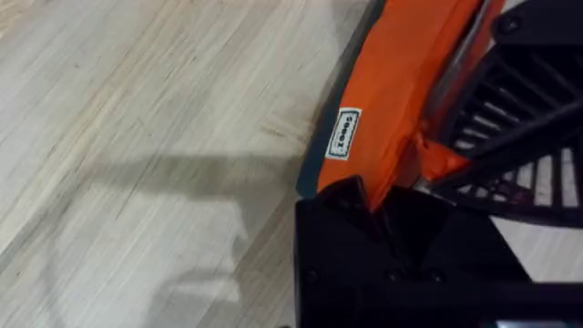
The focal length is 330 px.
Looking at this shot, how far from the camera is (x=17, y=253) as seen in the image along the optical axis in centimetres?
22.4

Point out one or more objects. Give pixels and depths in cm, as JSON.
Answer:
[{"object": "small white label", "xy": [343, 134], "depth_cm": 21.0}]

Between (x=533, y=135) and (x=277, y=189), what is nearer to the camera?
(x=533, y=135)

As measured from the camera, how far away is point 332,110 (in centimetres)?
27.3

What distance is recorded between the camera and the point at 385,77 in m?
0.196

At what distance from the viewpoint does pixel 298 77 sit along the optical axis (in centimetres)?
27.1

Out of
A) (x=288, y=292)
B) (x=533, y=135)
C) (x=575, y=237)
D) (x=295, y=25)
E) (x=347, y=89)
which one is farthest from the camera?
(x=575, y=237)

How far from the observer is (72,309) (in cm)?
22.7

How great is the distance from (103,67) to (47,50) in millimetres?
39

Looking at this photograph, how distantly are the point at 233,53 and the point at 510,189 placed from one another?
0.211 metres

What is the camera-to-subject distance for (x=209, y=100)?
256 mm

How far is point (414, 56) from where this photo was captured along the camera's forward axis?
184 mm

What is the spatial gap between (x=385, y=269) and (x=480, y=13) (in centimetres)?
14.7

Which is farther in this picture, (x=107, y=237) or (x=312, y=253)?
(x=107, y=237)

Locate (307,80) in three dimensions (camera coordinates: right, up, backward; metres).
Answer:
(0.015, 0.071, -0.272)

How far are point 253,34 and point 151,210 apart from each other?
158 mm

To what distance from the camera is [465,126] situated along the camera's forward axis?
14.9cm

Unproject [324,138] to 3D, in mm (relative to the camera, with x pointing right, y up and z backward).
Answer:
(29, 24, -266)
